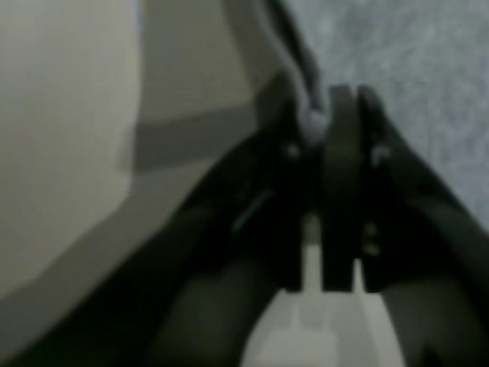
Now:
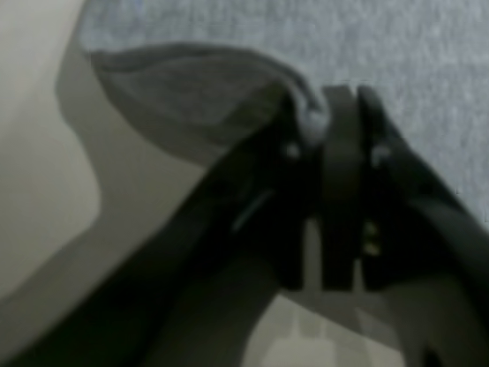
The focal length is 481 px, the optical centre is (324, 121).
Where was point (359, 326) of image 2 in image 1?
hidden
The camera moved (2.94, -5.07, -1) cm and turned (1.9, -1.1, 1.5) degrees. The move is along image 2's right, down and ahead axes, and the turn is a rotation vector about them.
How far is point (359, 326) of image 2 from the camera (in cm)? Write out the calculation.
Same point in image 1: hidden, so can't triangulate
Estimated depth ≈ 17.1 cm
